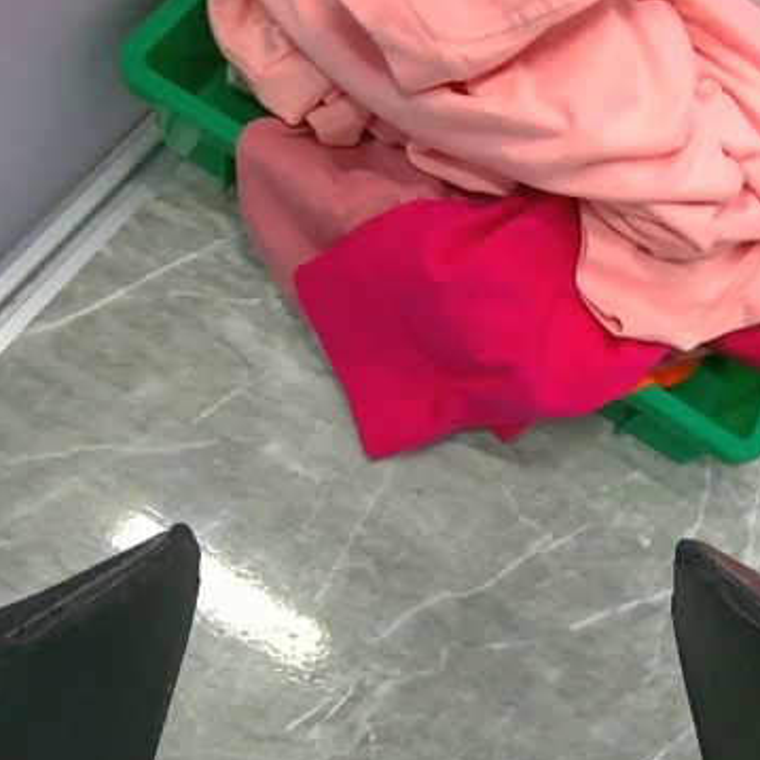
**Dragging the small green bin at (x=725, y=413) to the left in the image: toward the centre or away from the centre?**
toward the centre

**Rotating the image by a half turn, which half holds the salmon-peach t-shirt at (x=636, y=113), left or right?**
left

